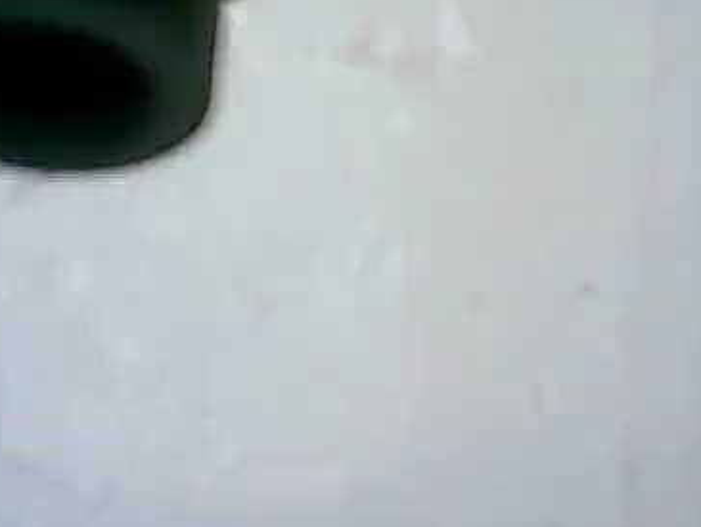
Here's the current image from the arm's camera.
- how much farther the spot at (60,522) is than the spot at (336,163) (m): 0.044
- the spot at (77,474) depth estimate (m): 0.259
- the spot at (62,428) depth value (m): 0.254
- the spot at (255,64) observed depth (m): 0.214
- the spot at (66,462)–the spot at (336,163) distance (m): 0.119
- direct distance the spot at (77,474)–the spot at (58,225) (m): 0.076
